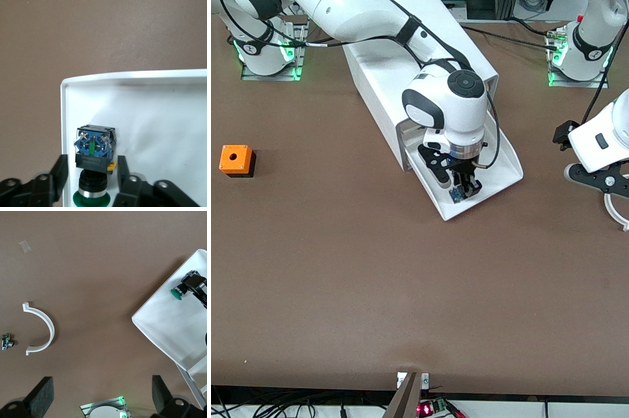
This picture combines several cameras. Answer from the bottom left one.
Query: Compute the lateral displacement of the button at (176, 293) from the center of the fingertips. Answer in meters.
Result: Right 0.173 meters
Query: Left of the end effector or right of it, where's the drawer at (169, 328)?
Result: Right
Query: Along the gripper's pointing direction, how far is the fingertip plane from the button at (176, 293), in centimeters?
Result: 28.1 centimeters
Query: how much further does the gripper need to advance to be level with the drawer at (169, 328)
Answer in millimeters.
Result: 341 millimeters
